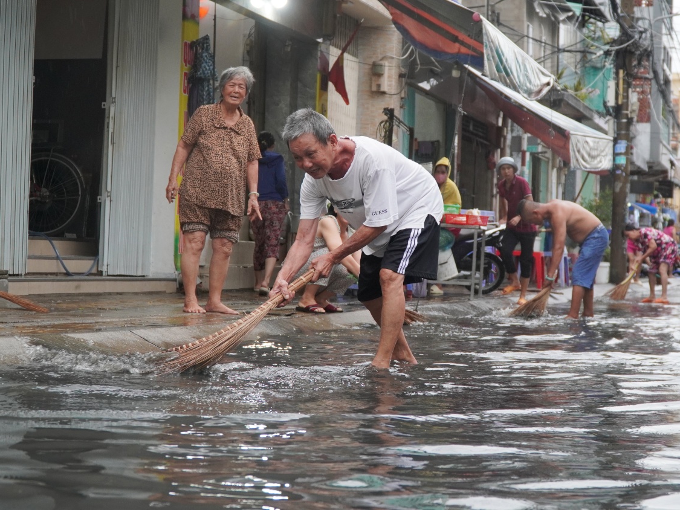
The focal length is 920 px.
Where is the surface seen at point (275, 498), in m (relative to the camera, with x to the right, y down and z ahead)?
(-0.16, 0.60, 2.29)

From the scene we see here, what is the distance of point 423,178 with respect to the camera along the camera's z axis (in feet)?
16.9

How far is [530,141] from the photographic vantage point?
2191 cm

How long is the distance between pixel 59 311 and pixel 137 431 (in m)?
3.88

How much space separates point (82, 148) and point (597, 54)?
13924 millimetres

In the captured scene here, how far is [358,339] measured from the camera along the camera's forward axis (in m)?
6.89

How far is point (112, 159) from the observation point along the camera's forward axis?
31.1 ft

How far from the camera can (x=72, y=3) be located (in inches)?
410

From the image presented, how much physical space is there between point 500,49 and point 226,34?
3411 millimetres

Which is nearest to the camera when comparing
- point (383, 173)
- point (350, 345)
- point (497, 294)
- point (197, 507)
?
point (197, 507)

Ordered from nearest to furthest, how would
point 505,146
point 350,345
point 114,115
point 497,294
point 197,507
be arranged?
point 197,507, point 350,345, point 114,115, point 497,294, point 505,146

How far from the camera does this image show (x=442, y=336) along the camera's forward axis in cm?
745

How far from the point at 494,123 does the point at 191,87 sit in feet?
36.6

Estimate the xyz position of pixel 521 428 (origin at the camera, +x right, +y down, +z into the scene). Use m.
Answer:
(0.67, 0.64, 3.38)

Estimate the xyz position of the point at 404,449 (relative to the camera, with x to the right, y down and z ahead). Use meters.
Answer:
(0.20, 0.62, 2.92)

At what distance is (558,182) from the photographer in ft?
90.8

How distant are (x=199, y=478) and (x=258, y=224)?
687 centimetres

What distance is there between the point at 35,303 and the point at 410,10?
556cm

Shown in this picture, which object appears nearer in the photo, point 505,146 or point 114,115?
point 114,115

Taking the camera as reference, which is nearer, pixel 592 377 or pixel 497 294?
pixel 592 377

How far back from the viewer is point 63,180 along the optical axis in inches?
397

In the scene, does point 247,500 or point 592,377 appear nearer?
point 247,500

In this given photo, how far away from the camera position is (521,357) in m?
6.04
